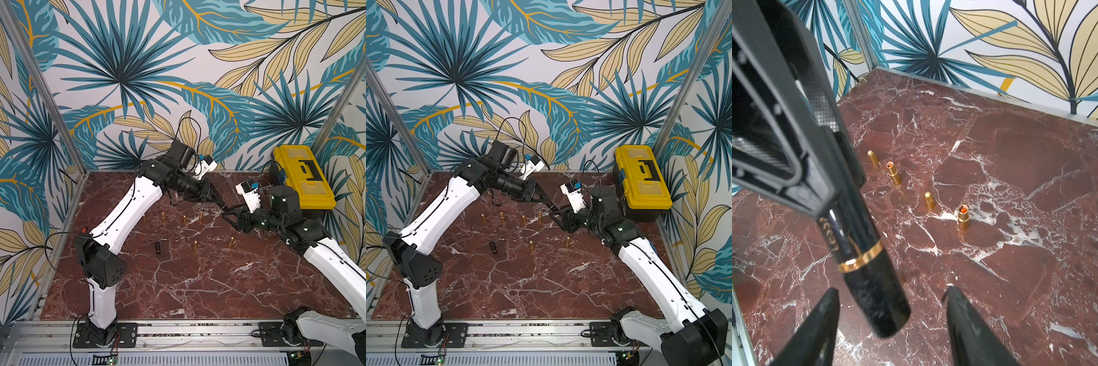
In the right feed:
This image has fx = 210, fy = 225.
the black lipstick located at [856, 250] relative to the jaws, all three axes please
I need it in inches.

left 0.5, up 1.3 and back 0.2

